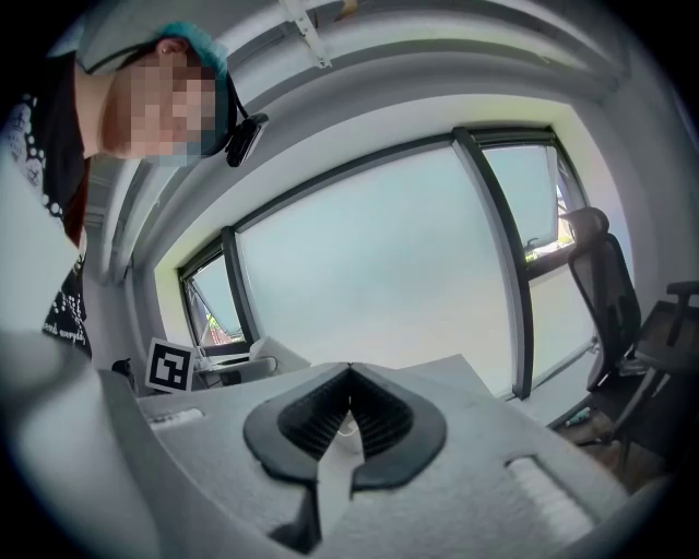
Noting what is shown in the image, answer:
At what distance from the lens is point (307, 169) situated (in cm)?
78.7

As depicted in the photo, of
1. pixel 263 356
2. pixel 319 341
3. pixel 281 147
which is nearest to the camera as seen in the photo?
pixel 263 356

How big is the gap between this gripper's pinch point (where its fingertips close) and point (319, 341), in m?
0.962

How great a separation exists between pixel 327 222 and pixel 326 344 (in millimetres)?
746

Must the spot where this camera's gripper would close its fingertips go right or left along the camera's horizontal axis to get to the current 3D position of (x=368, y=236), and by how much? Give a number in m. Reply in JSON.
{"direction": "right", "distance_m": 0.100}

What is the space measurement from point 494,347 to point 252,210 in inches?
69.07

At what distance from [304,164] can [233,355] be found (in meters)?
1.384

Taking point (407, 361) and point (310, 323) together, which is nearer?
point (407, 361)

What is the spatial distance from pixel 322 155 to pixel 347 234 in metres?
0.442

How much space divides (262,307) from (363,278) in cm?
73.6

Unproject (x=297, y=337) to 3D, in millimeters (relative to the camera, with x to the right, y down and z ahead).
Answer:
(-356, 381, 1020)

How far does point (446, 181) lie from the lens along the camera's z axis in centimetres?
78.3

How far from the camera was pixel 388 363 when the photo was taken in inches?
35.48

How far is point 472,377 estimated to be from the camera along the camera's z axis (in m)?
0.365

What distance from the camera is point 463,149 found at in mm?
672

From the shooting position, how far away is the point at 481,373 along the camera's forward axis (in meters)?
0.780

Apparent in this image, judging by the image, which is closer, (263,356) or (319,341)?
(263,356)

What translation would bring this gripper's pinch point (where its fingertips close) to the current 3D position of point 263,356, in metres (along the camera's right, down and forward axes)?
(-0.134, 0.070, 0.126)

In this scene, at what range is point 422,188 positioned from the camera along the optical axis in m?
0.816

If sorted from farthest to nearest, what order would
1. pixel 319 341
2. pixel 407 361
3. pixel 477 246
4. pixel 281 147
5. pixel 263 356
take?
pixel 319 341 → pixel 407 361 → pixel 477 246 → pixel 281 147 → pixel 263 356

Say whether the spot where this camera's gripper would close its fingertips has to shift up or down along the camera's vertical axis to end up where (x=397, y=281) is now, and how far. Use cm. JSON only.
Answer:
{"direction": "up", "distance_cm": 4.6}

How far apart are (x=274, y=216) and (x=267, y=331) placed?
0.804 metres

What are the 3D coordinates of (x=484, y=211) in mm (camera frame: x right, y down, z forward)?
(740, -384, 735)

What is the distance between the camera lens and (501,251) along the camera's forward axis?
27.52 inches

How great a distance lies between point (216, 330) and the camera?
142.6 cm

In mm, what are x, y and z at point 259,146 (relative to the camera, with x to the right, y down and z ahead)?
(-462, -667, 627)

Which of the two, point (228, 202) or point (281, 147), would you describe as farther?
point (228, 202)
